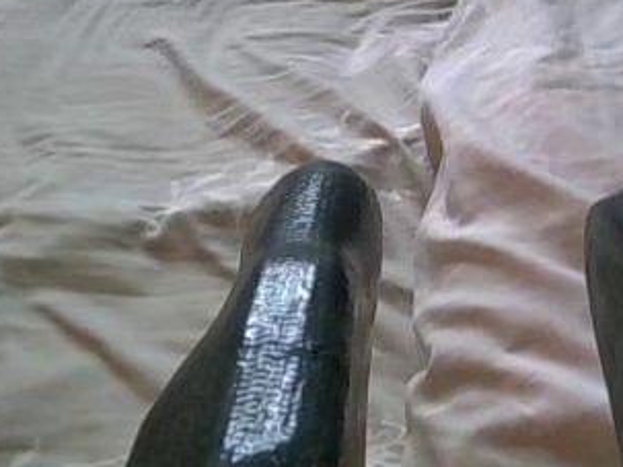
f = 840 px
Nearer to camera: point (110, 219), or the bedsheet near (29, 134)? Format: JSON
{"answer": "point (110, 219)"}
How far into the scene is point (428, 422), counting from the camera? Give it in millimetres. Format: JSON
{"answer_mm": 357}
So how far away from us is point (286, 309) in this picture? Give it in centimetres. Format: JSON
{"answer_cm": 7.0}
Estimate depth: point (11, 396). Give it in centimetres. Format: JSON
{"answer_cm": 48.1}
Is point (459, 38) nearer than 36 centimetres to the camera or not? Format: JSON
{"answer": false}
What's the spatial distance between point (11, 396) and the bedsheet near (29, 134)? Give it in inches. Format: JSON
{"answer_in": 9.7}
